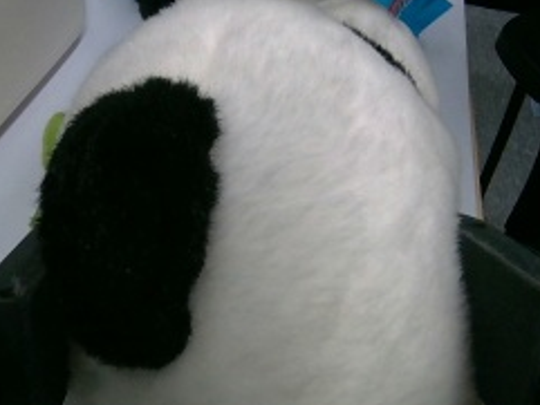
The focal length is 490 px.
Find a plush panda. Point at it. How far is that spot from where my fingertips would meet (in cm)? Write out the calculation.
Where the fingertips would meet: pixel (259, 233), depth ≈ 11.2 cm
Plush panda: pixel (278, 240), depth ≈ 7.3 cm
Forward = object depth - fingertip depth = 7.3 - 11.2 = -3.9 cm
Right of the fingertips ≈ -0.1 cm
Down from the fingertips ≈ -0.1 cm
Distance = √(forward² + right² + down²) = √((-3.9)² + (-0.1)² + (-0.1)²) = 3.9 cm
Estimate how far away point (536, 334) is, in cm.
6.6
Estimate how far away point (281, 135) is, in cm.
7.6
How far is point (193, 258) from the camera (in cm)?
7.2
